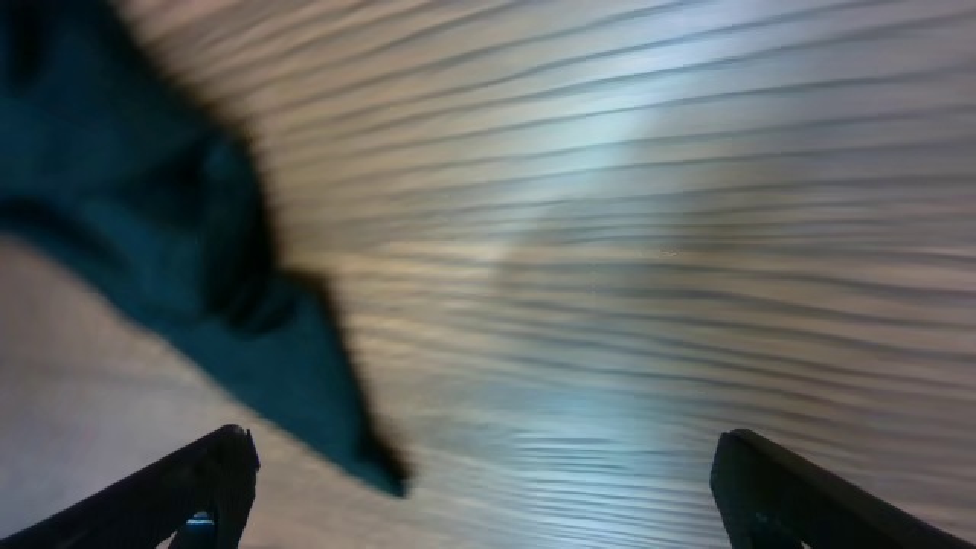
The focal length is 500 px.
Are my fingertips within 47 cm of the black cloth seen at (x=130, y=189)?

yes

